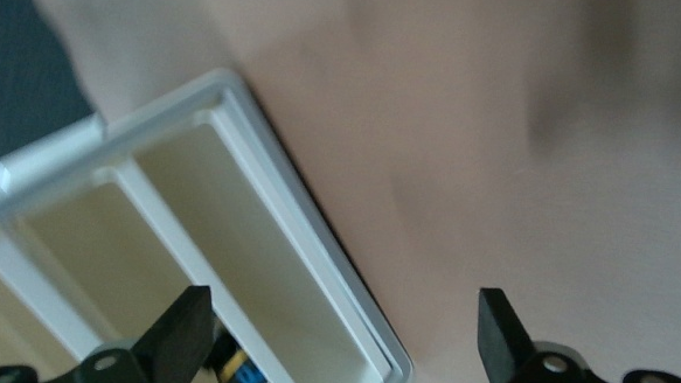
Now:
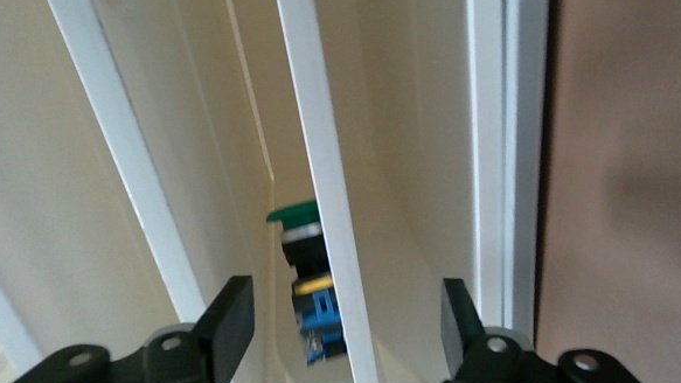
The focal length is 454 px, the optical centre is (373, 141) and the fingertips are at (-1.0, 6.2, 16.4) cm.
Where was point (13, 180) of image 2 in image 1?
out of view
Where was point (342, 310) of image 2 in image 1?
[261, 365]
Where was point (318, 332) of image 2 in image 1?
out of view
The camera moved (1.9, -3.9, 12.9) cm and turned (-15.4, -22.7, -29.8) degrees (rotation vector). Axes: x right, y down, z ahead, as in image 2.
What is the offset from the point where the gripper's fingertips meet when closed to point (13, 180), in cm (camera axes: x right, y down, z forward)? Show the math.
In image 1: out of view, so can't triangulate
Depth by eye ≈ 18.4 cm
Right of the camera ≈ -14.8 cm
Down from the camera ≈ 1.6 cm
Offset = (right, down, depth) - fingertips = (-14.8, 1.6, 18.4) - (-1.0, 6.2, 16.4) = (-13.8, -4.6, 2.0) cm
Between the fingers? no
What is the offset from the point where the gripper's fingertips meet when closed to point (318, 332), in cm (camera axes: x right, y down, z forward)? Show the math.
In image 1: out of view, so can't triangulate
Depth by eye ≈ 22.0 cm
Right of the camera = (x - centre x) * depth / focal length = (318 - 373) * 22.0 / 454 = -2.7 cm
Down from the camera = (y - centre y) * depth / focal length = (332 - 141) * 22.0 / 454 = 9.3 cm
Offset = (right, down, depth) - fingertips = (-2.7, 9.3, 22.0) - (-1.0, 6.2, 16.4) = (-1.7, 3.1, 5.6) cm
Between the fingers? no
